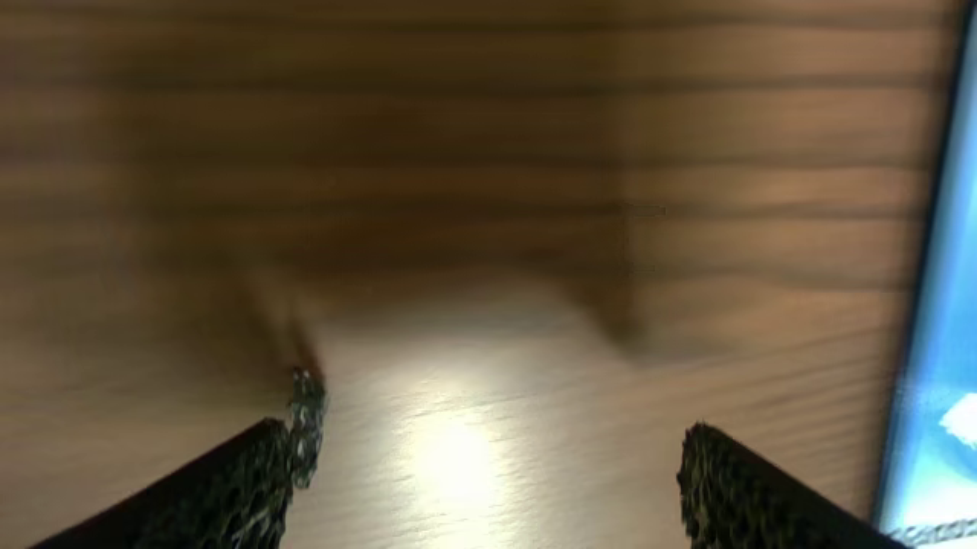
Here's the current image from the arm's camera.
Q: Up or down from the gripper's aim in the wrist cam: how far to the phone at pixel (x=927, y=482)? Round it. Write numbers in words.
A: Down: five centimetres.
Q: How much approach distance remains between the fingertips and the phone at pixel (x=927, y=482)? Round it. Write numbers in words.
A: Three centimetres.
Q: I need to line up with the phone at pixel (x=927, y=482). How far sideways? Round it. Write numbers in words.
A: Right: thirteen centimetres.
